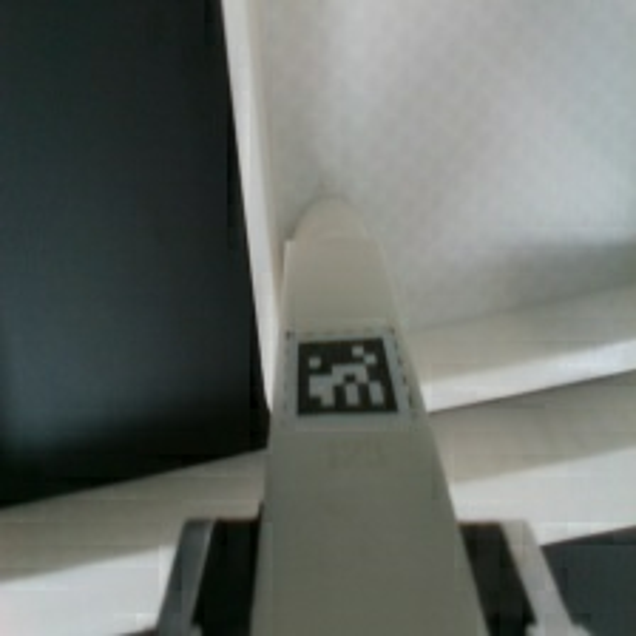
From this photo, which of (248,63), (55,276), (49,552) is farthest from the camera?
(55,276)

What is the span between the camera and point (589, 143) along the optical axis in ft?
0.545

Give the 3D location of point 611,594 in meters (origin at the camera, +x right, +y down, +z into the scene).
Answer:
(0.137, 0.075, 0.212)

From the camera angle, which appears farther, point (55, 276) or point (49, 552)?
point (55, 276)

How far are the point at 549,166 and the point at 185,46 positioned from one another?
0.134 m

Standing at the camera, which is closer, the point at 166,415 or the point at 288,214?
the point at 288,214

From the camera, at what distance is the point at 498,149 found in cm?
16.6

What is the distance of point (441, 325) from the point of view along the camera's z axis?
0.577 ft

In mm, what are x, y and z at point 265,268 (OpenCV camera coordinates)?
(-17, -8, 134)

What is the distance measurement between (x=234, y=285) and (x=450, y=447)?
88mm

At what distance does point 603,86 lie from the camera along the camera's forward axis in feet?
0.530

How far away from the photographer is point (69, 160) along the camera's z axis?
0.165 m

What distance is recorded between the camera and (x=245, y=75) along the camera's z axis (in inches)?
4.53

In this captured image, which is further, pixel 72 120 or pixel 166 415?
pixel 166 415

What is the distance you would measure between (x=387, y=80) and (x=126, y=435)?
13.3 cm

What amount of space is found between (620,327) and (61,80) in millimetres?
214

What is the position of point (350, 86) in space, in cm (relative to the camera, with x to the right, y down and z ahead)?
(1.0, -4.5, 15.9)

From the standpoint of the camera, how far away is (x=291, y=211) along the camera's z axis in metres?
0.166

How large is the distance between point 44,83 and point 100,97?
0.78 inches

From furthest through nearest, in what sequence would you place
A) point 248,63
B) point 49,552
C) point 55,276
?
point 55,276 → point 49,552 → point 248,63

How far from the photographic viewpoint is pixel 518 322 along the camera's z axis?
0.571 feet

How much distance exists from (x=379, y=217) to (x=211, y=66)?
0.222 ft

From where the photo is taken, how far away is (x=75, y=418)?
18.7cm
